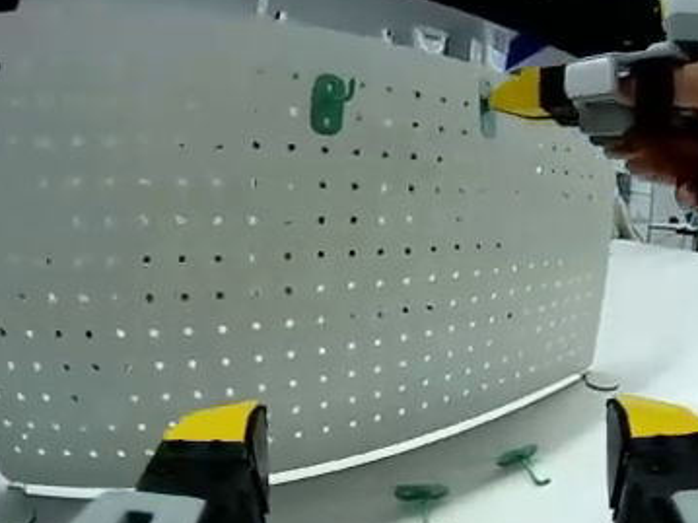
Along the viewing direction, how far away is the pegboard mounting plate at [275, 265]? 0.298 m
Which is the far one, pixel [362, 242] or pixel [317, 20]? pixel [317, 20]
What distance separates pixel [434, 407] from the camera? 0.389 m
Quick one: pixel [549, 265] or pixel [461, 187], which is farther out from the camera? pixel [549, 265]
How much distance lies between the pegboard mounting plate at [275, 265] and pixel [549, 265], point to point? 0.301 m
